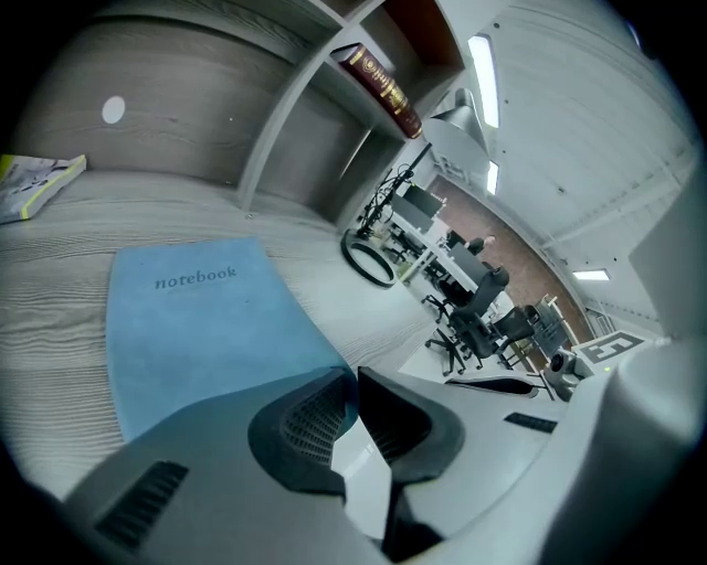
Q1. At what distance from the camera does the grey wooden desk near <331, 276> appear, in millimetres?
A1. About 256 millimetres.

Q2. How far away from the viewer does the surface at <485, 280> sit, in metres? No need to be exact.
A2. Looks like 1.33 metres.

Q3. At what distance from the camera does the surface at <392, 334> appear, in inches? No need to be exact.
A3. Estimated at 9 inches.

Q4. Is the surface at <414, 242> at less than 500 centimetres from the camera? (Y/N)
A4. Y

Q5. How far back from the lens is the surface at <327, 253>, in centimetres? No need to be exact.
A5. 31 centimetres from the camera.

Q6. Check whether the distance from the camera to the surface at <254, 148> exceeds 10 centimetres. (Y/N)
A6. Y

